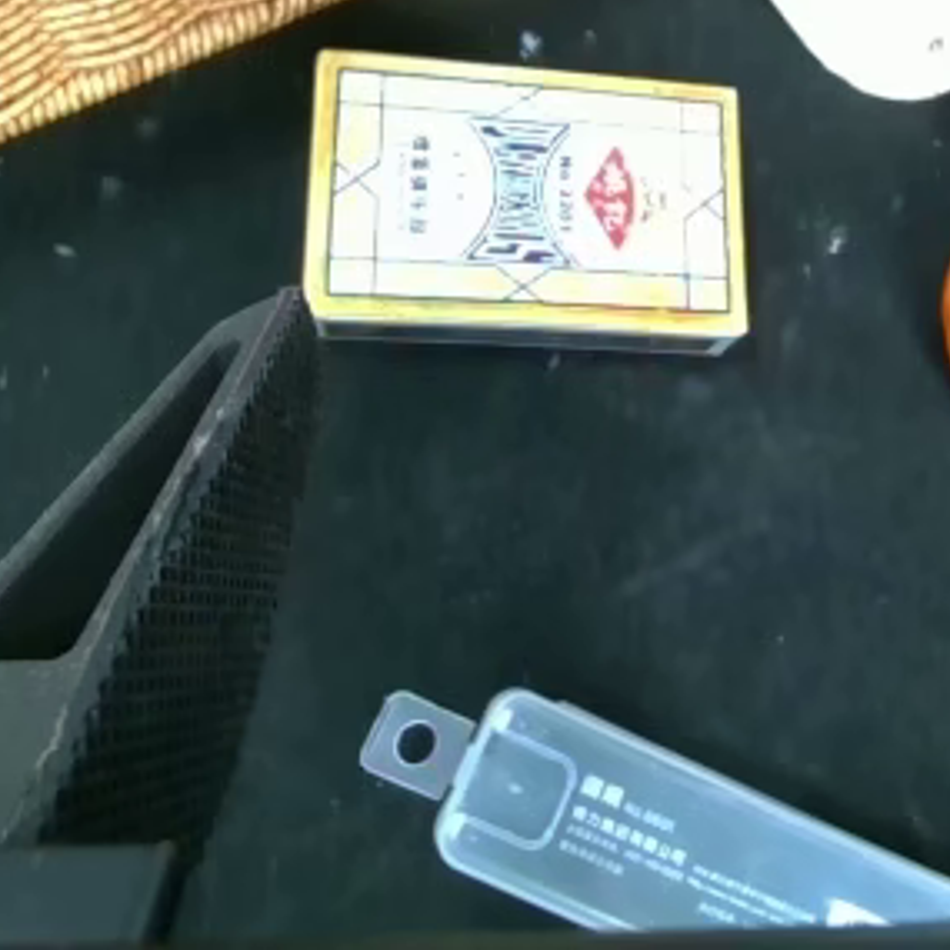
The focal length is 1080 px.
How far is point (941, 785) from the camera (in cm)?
23.8
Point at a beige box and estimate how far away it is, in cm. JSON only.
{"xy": [528, 221], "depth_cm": 23.5}
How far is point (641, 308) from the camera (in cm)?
23.6
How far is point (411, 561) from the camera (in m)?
0.229
